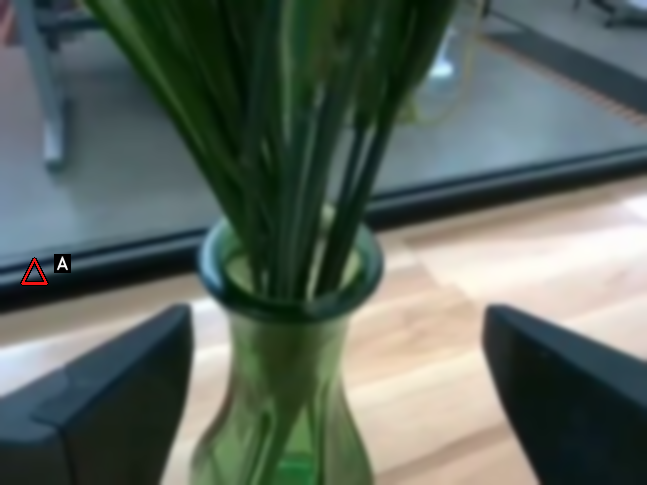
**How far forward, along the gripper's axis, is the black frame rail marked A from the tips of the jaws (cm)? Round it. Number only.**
13

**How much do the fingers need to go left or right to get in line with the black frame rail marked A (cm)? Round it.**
14 to the left

